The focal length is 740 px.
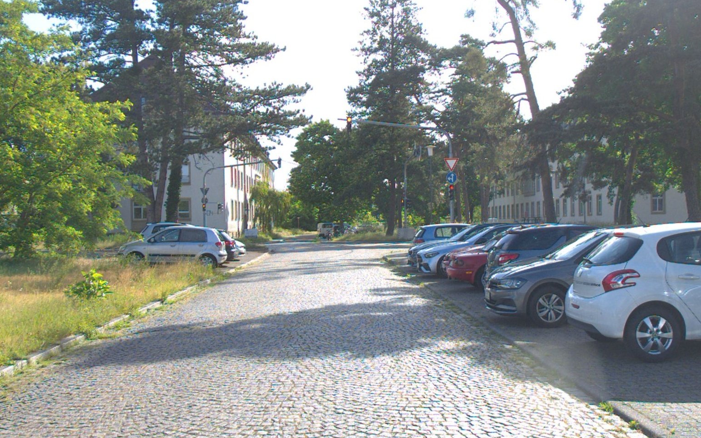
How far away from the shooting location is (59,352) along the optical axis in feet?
31.3

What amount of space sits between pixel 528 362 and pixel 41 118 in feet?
72.4

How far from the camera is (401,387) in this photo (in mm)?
7051

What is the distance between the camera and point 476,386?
704 centimetres

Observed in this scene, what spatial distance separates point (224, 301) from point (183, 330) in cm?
423

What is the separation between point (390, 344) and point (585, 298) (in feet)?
8.16

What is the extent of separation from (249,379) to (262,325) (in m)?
4.05

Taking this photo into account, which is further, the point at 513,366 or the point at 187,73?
the point at 187,73

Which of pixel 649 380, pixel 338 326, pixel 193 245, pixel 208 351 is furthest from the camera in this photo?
pixel 193 245

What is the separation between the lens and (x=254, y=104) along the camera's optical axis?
46.8m

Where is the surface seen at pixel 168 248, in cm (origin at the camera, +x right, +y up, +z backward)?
(-629, -96, -2554)

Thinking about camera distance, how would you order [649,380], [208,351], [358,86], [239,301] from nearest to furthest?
[649,380], [208,351], [239,301], [358,86]

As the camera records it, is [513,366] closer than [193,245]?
Yes

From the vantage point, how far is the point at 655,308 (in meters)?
8.28

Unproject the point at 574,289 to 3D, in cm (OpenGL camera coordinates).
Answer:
(291, -87, -961)

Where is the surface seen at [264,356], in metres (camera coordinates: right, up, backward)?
(-1.00, -1.52, -8.59)

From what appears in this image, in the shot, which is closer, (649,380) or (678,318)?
(649,380)

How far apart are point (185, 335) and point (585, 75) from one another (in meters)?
22.4

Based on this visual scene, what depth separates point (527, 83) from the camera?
4493cm

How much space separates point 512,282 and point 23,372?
7072 millimetres

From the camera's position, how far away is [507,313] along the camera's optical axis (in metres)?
11.3

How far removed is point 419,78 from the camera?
65.2 meters

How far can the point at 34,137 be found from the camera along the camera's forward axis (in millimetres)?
25281
